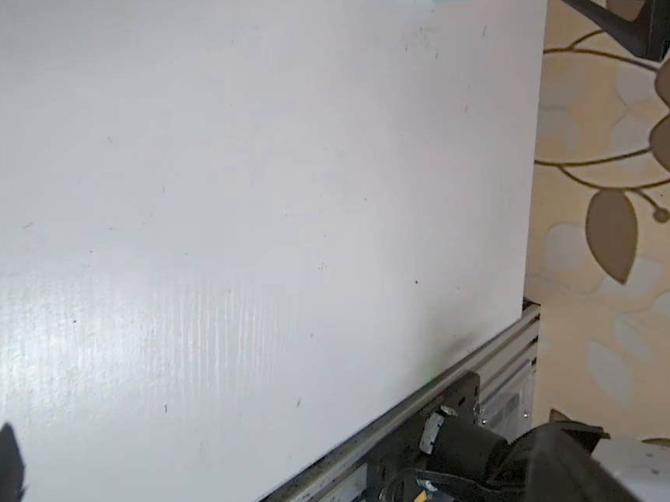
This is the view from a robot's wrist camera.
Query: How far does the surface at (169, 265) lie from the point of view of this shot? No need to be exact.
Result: approx. 10 inches
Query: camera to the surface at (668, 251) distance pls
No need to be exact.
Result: approx. 27 inches
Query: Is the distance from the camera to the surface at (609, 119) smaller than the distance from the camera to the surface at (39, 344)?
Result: no
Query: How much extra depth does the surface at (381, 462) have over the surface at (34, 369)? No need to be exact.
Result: approx. 10 inches
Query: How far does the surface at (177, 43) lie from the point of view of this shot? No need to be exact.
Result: approx. 9 inches
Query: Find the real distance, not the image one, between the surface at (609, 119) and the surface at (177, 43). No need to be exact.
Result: approx. 24 inches
